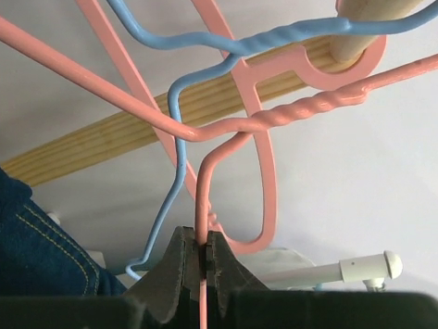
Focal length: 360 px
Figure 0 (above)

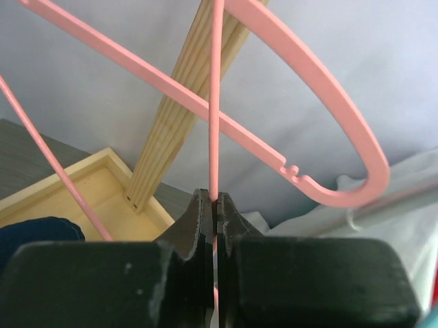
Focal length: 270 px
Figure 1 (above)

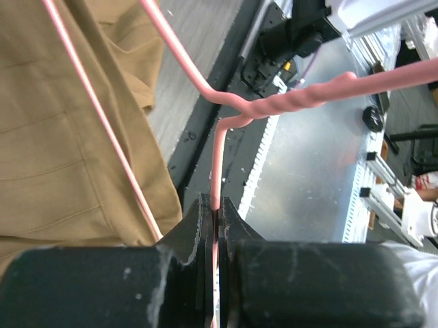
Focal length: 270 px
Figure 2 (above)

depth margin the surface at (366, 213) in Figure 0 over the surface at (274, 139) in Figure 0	8.3 centimeters
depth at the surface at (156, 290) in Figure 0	7.9 centimeters
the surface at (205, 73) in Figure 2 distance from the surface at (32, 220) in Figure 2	30.8 centimeters
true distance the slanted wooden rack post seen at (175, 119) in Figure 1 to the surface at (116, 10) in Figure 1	15.3 centimeters
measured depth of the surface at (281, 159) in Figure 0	54.8 centimeters
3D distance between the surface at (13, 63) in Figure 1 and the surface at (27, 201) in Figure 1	22.5 centimeters
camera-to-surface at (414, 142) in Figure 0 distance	51.5 centimeters
